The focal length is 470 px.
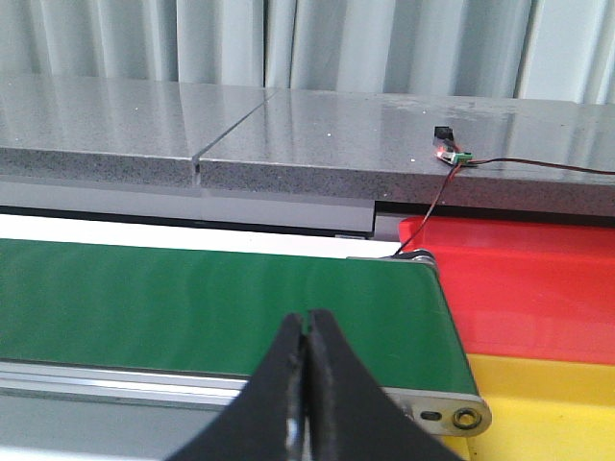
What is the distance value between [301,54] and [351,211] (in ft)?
2.154

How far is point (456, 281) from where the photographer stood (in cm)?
51.5

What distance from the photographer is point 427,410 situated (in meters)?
0.269

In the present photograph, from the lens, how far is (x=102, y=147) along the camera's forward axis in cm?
61.7

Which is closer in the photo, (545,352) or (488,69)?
(545,352)

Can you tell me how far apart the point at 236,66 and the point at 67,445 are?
0.992 metres

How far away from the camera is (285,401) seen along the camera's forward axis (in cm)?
7.5

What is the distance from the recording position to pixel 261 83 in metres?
1.177

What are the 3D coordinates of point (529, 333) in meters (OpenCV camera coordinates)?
(0.206, 0.104, 0.435)

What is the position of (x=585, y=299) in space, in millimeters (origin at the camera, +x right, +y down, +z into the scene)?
(289, 82, 491)

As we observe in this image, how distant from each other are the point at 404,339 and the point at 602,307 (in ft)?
0.941

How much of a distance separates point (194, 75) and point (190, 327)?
3.287 ft

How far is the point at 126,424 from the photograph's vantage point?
319 millimetres

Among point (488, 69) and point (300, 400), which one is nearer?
point (300, 400)

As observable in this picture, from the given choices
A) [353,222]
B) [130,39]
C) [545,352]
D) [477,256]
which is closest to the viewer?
[545,352]

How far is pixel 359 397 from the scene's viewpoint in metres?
0.076

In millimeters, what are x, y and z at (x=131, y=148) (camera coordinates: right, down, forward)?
(-224, -92, 616)

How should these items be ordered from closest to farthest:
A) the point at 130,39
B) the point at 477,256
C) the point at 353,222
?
the point at 477,256, the point at 353,222, the point at 130,39

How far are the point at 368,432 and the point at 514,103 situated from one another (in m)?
1.115

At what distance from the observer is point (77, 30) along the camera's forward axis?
1.220 m

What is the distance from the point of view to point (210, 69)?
120.9 centimetres

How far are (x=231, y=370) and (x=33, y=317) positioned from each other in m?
0.149

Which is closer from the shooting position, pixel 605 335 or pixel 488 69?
pixel 605 335
